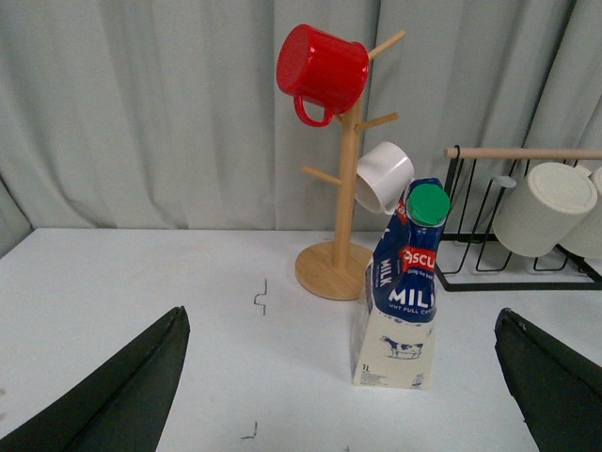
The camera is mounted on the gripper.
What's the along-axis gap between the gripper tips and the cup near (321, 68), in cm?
29.4 centimetres
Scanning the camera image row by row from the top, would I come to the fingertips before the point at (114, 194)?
no
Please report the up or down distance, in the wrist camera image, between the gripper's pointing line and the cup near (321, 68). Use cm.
up 2.8 centimetres
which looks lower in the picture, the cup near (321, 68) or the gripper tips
the gripper tips
